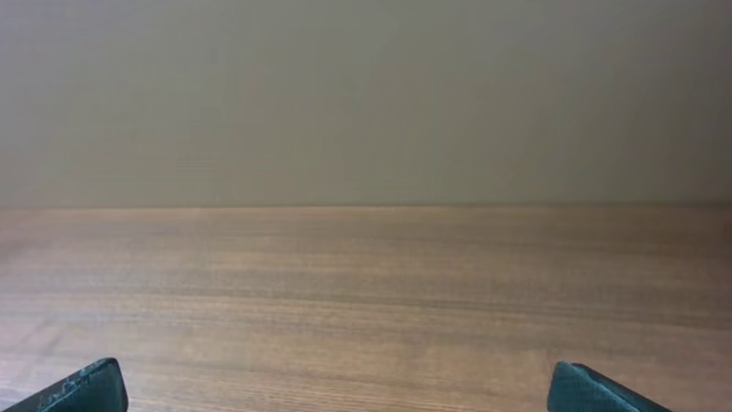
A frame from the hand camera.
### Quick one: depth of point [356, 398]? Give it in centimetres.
Around 32.4 cm.

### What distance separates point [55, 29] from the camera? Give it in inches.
Somewhere near 23.1 in.

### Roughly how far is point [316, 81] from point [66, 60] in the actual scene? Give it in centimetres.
Around 36.1 cm, point to point.

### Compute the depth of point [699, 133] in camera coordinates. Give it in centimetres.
53.0 cm or so.

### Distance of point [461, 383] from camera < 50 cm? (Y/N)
Y

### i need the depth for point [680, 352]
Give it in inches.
13.6 in.

